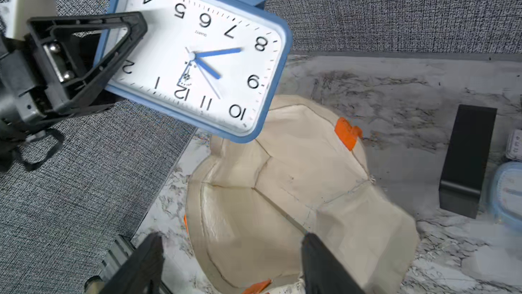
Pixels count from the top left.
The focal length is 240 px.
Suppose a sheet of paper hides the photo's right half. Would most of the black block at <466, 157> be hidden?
Yes
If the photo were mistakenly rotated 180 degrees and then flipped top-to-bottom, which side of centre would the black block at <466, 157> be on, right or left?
Left
